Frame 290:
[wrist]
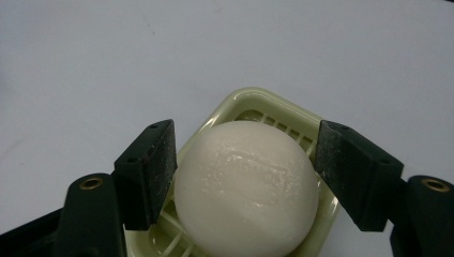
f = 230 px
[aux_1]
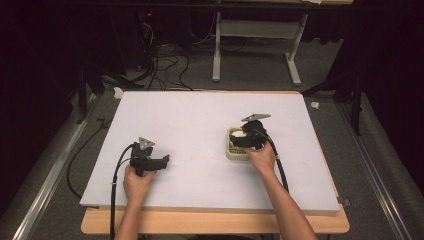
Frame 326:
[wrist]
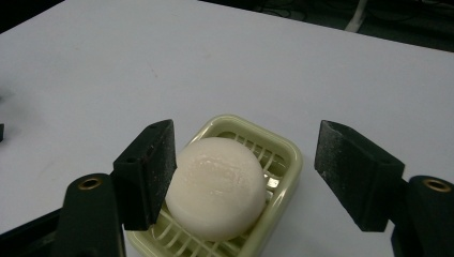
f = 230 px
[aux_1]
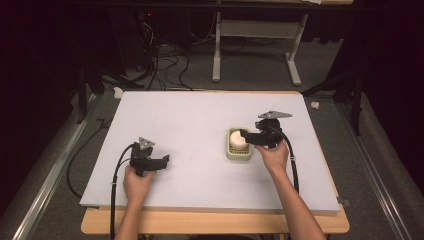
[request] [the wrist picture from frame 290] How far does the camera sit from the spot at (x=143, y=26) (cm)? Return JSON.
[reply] {"estimate_cm": 23.7}
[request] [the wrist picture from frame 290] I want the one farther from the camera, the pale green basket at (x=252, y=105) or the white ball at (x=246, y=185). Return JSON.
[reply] {"estimate": "pale green basket"}
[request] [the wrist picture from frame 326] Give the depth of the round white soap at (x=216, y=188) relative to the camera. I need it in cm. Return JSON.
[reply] {"estimate_cm": 14.2}
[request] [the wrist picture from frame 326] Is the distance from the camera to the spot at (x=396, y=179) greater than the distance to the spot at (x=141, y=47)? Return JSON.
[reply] {"estimate": false}
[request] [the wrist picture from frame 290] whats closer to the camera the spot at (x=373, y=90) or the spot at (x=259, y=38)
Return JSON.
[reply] {"estimate": "spot at (x=373, y=90)"}
